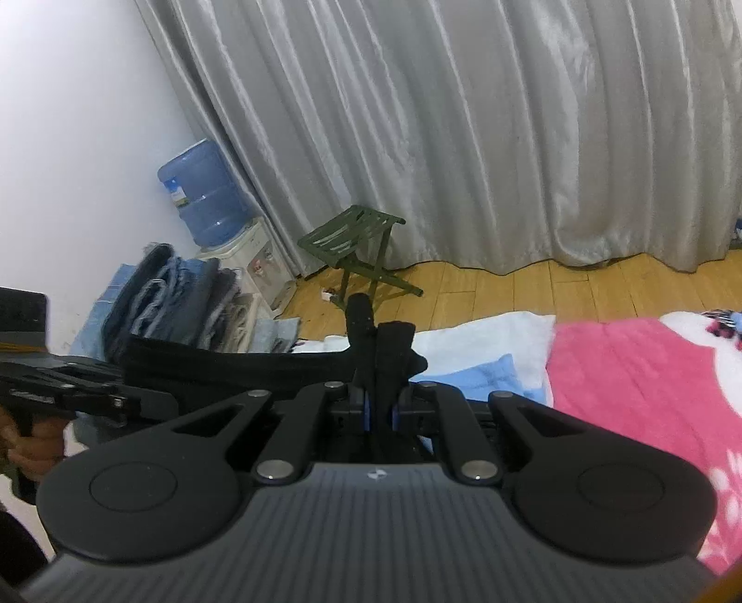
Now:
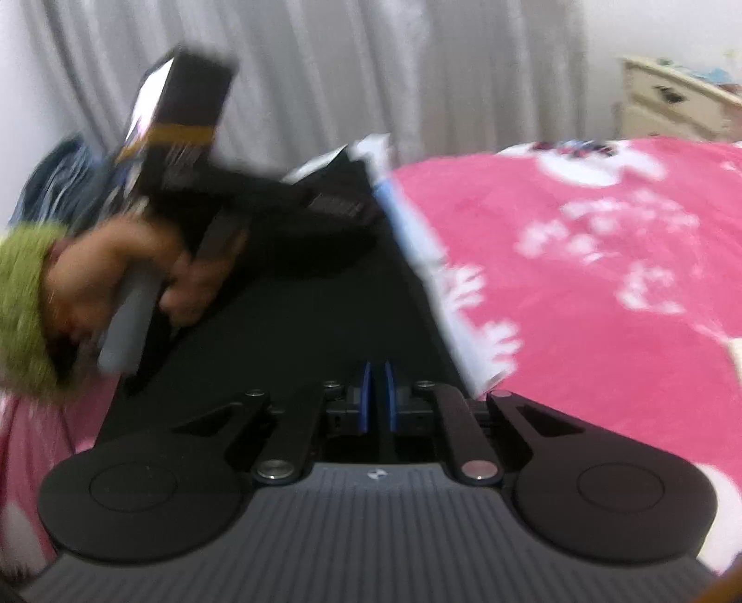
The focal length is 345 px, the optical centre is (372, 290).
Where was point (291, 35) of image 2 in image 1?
[441, 63]
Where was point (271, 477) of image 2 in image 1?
on the gripper
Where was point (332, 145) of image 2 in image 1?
[484, 192]
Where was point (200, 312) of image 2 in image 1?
hidden
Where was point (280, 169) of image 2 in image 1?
[427, 208]
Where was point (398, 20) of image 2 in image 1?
[559, 57]
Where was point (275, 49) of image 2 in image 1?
[424, 78]
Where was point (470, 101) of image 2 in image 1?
[631, 158]
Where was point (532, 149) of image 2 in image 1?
[710, 330]
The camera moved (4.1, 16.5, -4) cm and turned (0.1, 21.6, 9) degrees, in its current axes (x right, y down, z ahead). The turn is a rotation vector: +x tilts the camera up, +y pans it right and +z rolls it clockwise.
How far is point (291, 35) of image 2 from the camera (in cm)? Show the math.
In image 1: (441, 63)
Lens distortion: too large to triangulate
Depth ≈ 82.8 cm
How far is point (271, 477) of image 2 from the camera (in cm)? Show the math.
In image 1: it moves with the camera, so can't triangulate
Depth ≈ 5.4 cm
